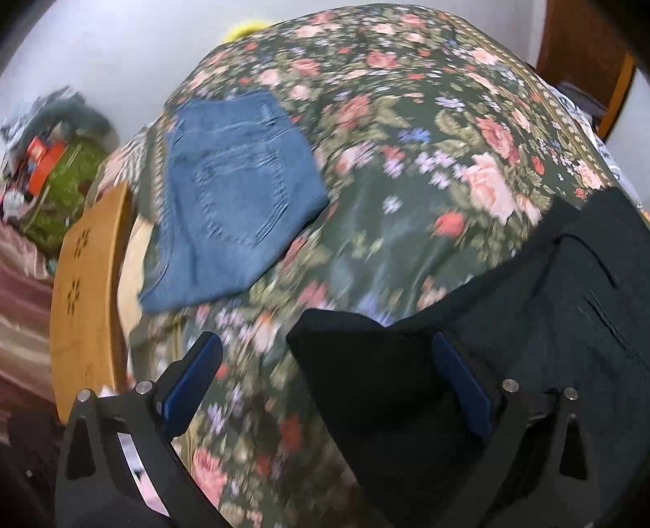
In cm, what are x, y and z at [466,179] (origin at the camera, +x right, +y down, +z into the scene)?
(9.5, -5.7, 14.4)

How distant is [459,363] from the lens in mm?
75

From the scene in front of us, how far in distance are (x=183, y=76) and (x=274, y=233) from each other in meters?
1.219

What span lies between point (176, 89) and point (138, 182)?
25.2cm

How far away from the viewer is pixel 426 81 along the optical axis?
0.626 ft

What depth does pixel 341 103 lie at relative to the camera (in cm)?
24.0

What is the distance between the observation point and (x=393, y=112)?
17.0cm

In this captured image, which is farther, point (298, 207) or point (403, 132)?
point (298, 207)

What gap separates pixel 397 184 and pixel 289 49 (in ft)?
1.428

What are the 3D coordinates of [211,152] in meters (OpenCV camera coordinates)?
(-0.154, -0.150, 0.292)

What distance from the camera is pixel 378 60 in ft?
0.975

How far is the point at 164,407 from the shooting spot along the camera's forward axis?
0.182 feet

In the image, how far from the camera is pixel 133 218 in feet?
1.368

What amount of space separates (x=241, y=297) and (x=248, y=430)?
0.431 feet

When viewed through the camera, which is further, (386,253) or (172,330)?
(172,330)

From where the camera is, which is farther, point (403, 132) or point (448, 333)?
point (403, 132)

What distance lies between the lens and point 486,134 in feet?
0.535

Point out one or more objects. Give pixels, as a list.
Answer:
- wooden bed board (88, 302)
